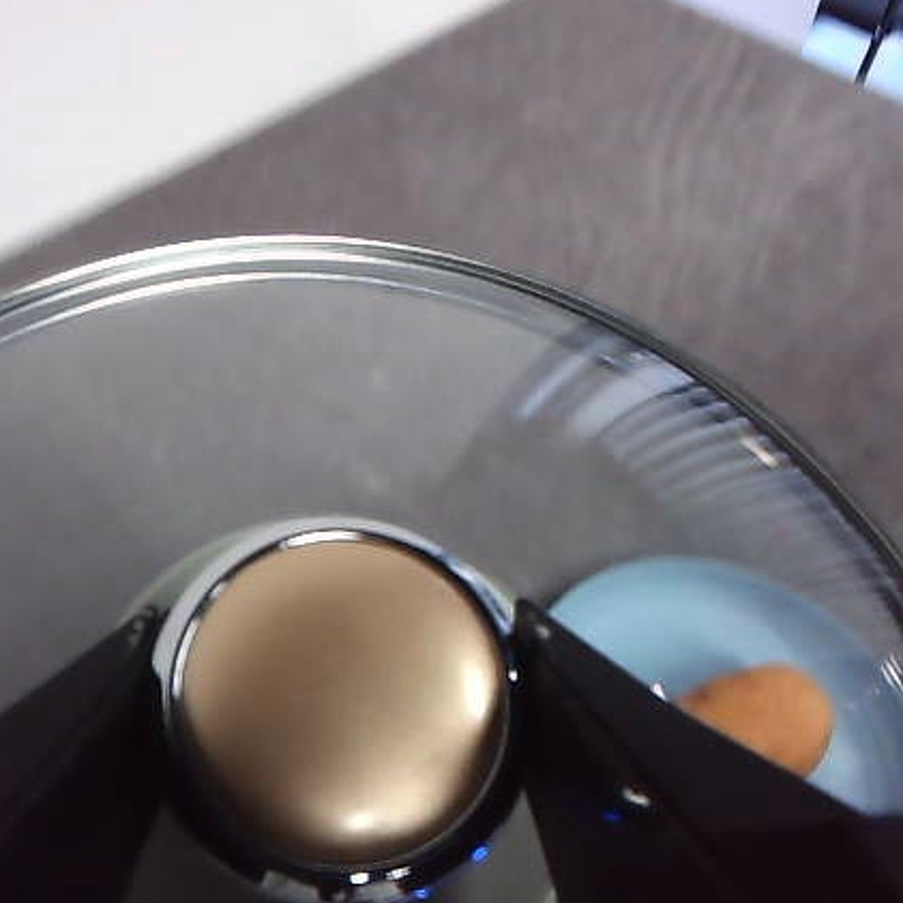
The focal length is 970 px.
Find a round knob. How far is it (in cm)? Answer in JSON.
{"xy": [339, 702], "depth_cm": 10.1}
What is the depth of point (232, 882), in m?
0.116
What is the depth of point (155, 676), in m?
0.115
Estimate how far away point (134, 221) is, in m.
0.767
